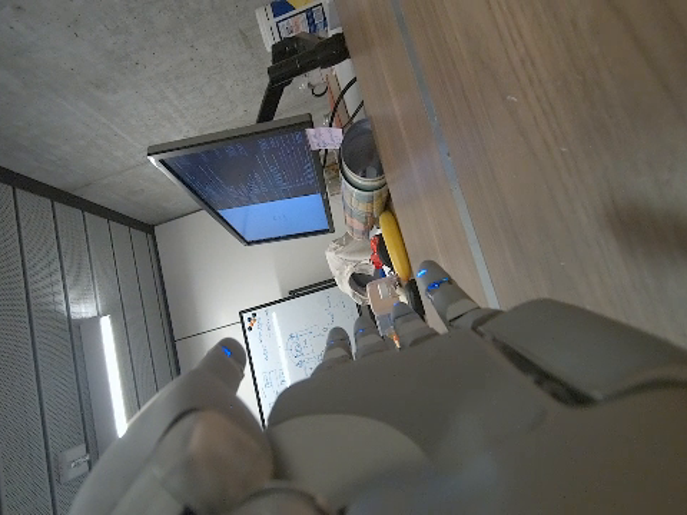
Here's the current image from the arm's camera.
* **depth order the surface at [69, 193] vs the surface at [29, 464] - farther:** surface at [69, 193]
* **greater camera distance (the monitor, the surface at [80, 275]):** surface at [80, 275]
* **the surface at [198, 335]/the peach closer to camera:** Peach not found.
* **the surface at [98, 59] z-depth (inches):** 40.9
